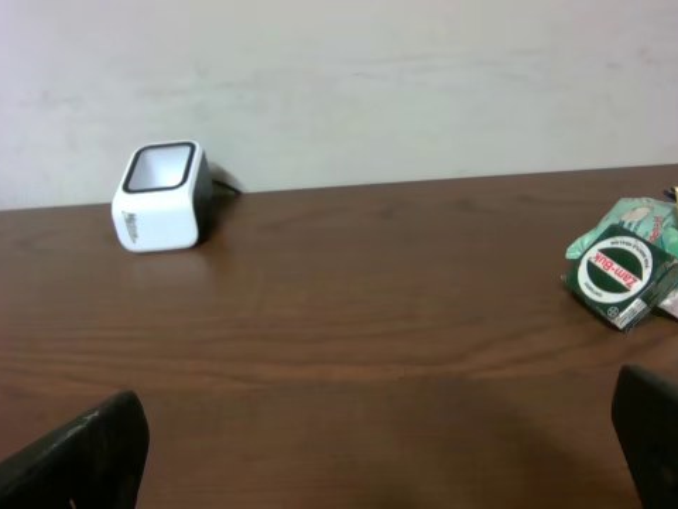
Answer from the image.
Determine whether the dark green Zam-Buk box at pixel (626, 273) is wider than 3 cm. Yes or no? Yes.
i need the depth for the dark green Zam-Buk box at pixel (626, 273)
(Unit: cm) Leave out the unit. 33.7
